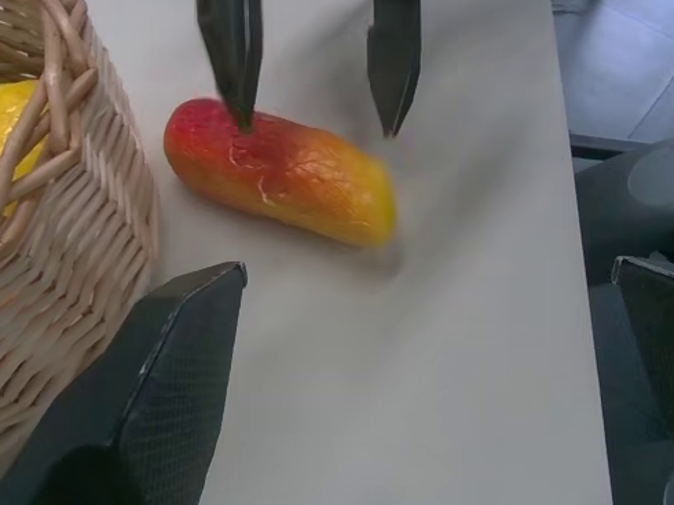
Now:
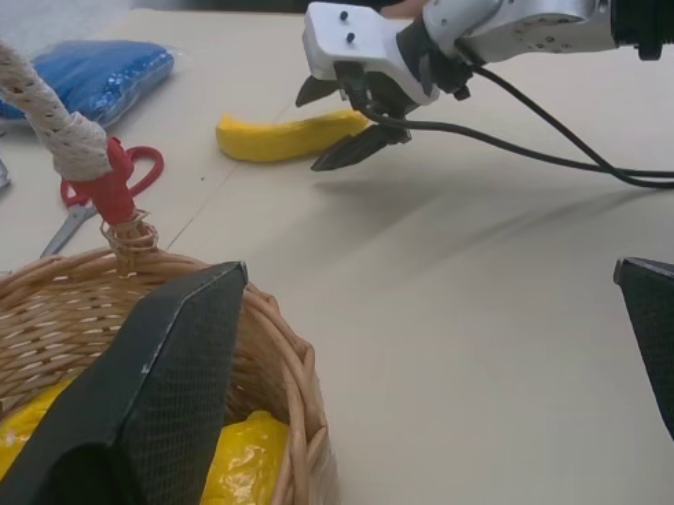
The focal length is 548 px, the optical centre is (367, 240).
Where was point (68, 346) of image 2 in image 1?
out of view
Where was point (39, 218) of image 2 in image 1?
out of view
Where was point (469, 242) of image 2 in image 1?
out of view
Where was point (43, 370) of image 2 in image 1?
out of view
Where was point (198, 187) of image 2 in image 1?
out of view
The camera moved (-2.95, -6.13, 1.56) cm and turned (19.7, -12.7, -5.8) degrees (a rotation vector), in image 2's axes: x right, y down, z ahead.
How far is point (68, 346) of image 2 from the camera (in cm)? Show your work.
In image 1: out of view, so can't triangulate
Depth: about 27.7 cm
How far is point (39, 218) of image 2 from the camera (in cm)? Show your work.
In image 1: out of view, so can't triangulate
Depth: about 46.5 cm
